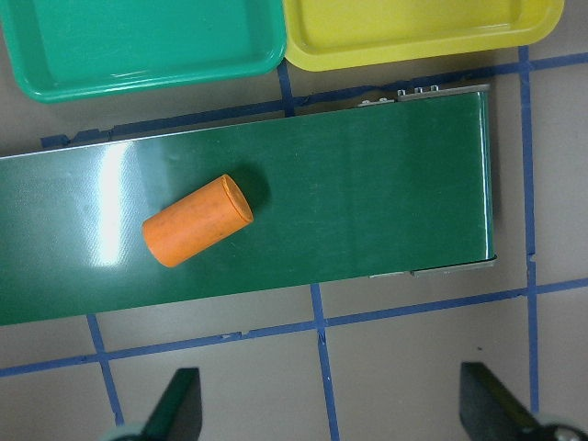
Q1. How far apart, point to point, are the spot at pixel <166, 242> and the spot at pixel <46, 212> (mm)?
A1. Best guess: 117 millimeters.

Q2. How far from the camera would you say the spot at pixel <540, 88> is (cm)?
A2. I'd estimate 42.7 centimeters.

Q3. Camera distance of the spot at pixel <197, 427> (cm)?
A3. Maybe 14.2 centimeters.

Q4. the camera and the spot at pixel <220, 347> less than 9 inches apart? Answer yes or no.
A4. no

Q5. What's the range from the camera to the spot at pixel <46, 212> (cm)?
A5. Roughly 37.1 centimeters.

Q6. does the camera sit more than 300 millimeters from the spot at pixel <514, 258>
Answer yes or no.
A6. yes

